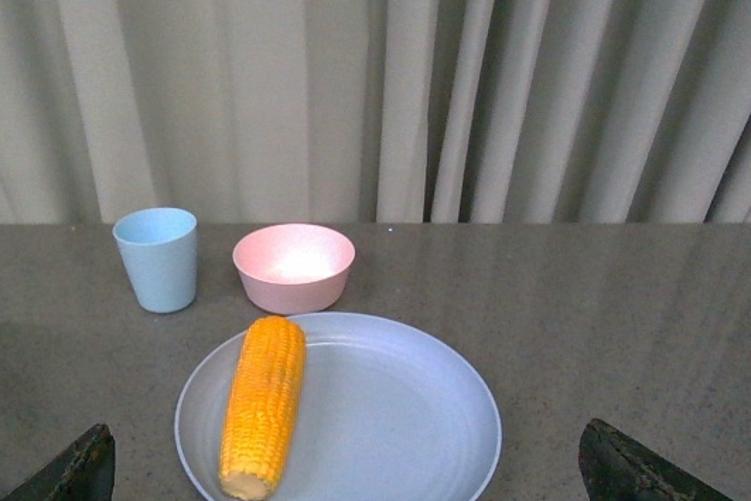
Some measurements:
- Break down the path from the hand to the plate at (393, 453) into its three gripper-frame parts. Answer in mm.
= 57 to the right, 213 down, 214 forward
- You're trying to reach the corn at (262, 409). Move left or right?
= left
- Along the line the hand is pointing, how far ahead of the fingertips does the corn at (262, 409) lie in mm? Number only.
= 214
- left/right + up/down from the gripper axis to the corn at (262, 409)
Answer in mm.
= 33 to the left, 173 down
